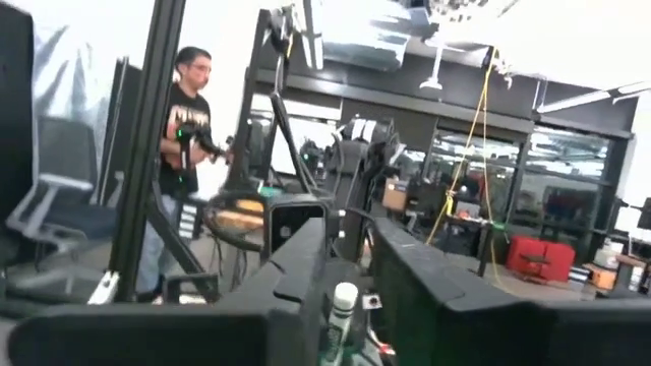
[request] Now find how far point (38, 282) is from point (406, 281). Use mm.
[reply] 2802 millimetres.
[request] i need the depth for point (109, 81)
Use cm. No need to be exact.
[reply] 242 centimetres.
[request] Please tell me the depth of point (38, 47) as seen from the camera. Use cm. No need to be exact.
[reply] 202 centimetres.
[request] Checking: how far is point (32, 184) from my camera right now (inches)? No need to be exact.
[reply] 80 inches.
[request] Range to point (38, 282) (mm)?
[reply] 2091 millimetres.
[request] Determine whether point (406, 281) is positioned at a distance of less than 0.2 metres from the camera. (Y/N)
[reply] Y.
